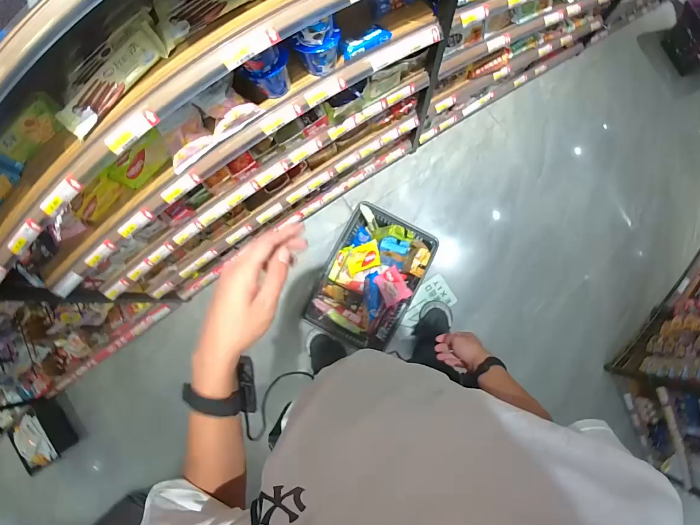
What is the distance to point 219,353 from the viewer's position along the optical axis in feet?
1.17

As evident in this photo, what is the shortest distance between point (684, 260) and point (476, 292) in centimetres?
120.7

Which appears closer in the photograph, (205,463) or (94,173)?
(205,463)

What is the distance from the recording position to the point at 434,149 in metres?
1.59

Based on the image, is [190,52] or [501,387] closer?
[190,52]

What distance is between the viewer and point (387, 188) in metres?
1.58

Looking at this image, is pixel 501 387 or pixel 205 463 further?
pixel 501 387

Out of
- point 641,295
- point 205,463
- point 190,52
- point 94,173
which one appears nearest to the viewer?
point 205,463

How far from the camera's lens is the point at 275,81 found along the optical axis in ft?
2.15

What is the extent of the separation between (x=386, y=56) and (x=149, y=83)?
51.9 cm

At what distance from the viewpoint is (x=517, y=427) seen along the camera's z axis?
1.086 feet

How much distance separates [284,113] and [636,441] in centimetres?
215.0

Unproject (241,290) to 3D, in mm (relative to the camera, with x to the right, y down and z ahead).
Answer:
(-109, 29, 367)

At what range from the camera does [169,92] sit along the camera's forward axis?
0.49 m

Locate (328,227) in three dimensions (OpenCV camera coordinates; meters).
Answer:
(-0.090, -0.147, 1.585)

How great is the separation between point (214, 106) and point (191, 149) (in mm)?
101

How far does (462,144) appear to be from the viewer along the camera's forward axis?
158.7 centimetres

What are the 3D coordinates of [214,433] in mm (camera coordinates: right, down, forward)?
(-148, 190, 361)

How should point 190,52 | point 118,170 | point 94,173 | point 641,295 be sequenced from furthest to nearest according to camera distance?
point 641,295 > point 118,170 > point 94,173 > point 190,52

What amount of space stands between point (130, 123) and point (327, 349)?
121.2 centimetres

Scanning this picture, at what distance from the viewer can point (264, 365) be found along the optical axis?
151.8cm

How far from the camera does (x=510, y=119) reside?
1.58 m

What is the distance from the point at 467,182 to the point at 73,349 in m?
2.03
